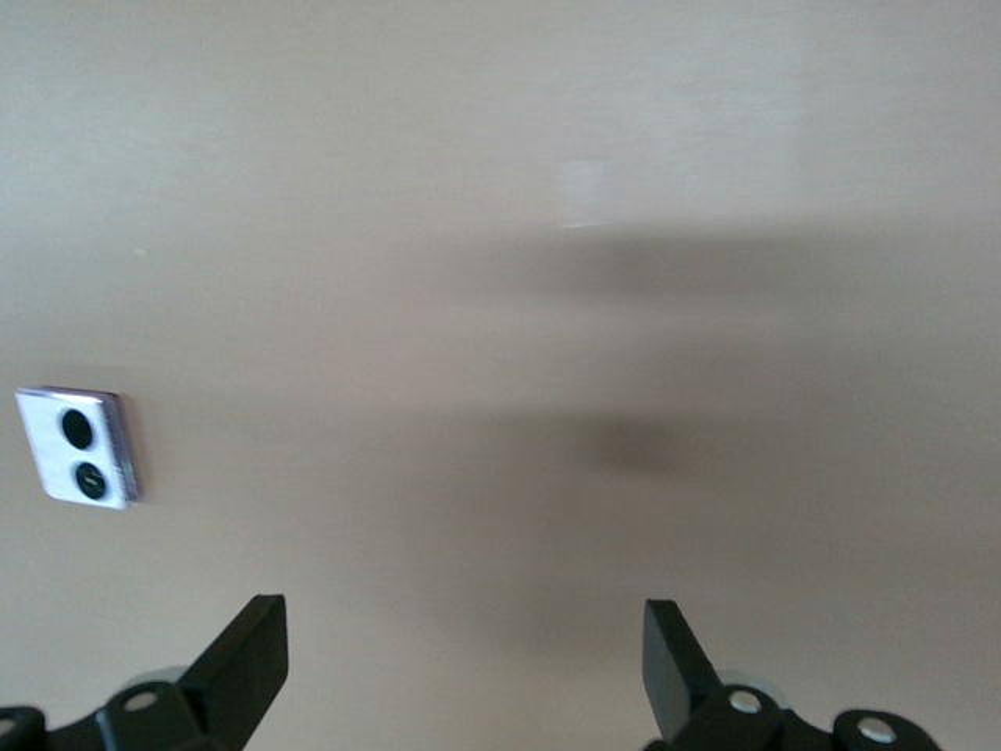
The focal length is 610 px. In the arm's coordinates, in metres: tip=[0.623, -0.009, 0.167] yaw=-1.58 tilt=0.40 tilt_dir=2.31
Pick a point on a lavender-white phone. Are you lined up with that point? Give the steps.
Lavender-white phone: pixel (77, 448)
Going straight down, the gripper lands at: (581, 389)
Error right in the image ≈ -0.354 m
Error up in the image ≈ -0.072 m
Image right, in the arm's axes = (cos(yaw), sin(yaw)) = (cos(-1.58), sin(-1.58)) = (-0.009, -1.000)
Image up, in the arm's axes = (-sin(yaw), cos(yaw)) = (1.000, -0.009)
Move = error right × image right + error up × image up = -0.354 × (-0.009, -1.000) + (-0.072) × (1.000, -0.009) = (-0.069, 0.355) m
Goal = tip + move = (0.623, -0.009) + (-0.069, 0.355) = (0.554, 0.346) m
Distance to move = √((-0.069)² + 0.355²) = 0.362 m
Lined up (within 0.02 m)? 0.362 ≥ 0.02, so no
